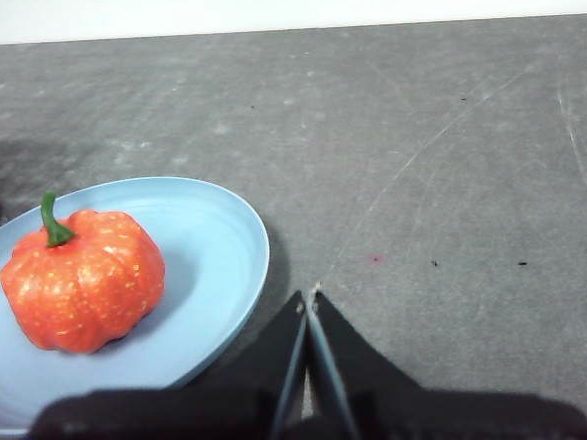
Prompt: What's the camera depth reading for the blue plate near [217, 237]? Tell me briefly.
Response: From where the picture was taken, the blue plate near [217, 237] is about 12.6 inches away.

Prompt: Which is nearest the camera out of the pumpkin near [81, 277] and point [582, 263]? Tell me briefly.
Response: Of the pumpkin near [81, 277] and point [582, 263], nearest the camera position is the pumpkin near [81, 277].

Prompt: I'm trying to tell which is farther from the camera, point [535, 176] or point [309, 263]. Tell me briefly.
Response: Out of point [535, 176] and point [309, 263], the one further from the camera is point [535, 176].

